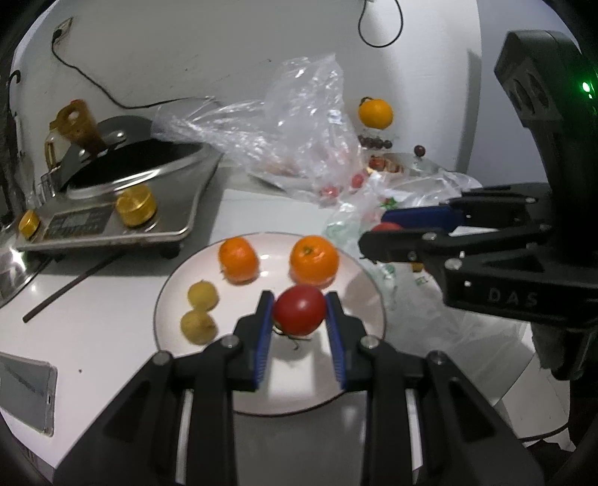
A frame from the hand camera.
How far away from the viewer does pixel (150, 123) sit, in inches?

That's 13.0 inches.

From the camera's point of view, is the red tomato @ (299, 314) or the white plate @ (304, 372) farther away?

The more distant is the white plate.

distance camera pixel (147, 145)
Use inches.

Looks like 12.2 inches.

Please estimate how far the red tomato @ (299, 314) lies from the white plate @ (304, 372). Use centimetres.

I'd say 6.7 centimetres.

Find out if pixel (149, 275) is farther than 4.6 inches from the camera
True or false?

True.

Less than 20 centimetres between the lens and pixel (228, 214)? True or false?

False.

